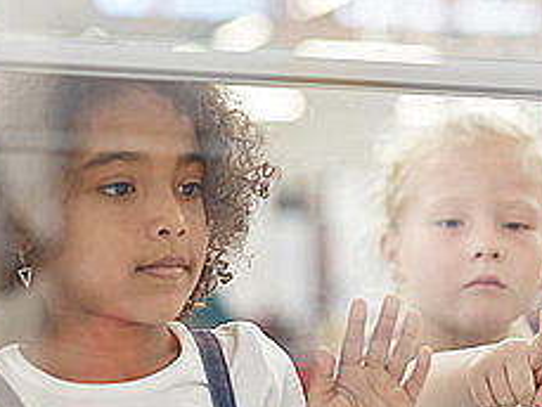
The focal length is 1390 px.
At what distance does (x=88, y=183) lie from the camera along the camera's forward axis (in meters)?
1.10

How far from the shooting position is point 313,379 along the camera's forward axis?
1157mm

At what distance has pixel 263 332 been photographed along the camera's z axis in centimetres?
115

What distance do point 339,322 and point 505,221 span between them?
0.57 feet

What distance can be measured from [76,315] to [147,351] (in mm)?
65

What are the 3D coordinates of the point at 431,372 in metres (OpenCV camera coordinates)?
(0.14, 0.14, 1.19)

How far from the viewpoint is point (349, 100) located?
1172mm

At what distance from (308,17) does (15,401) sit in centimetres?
39

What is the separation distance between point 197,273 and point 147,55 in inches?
7.1

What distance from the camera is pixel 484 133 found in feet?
3.95

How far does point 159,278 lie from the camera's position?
1.13 m

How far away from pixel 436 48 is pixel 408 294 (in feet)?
0.68

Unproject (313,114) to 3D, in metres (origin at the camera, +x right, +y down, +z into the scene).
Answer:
(0.03, -0.07, 1.16)

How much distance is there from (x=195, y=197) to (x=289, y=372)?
17 cm

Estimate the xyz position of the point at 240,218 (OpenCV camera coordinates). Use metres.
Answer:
(-0.03, 0.01, 1.14)

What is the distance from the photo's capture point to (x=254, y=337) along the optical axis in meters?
1.15

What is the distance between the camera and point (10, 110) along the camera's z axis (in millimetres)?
1092

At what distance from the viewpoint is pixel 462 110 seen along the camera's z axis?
3.91ft
